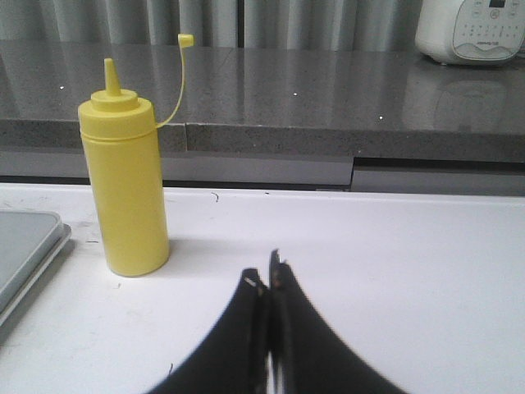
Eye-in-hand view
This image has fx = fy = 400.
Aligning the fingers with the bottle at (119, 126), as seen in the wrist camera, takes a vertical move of 0.2 cm up.
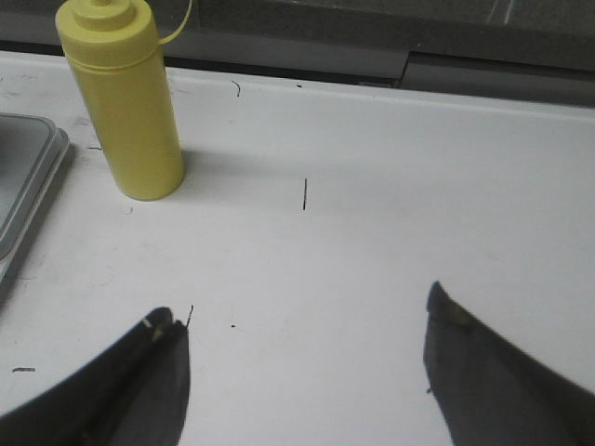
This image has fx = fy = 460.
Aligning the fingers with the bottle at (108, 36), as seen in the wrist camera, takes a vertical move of 7.2 cm up.
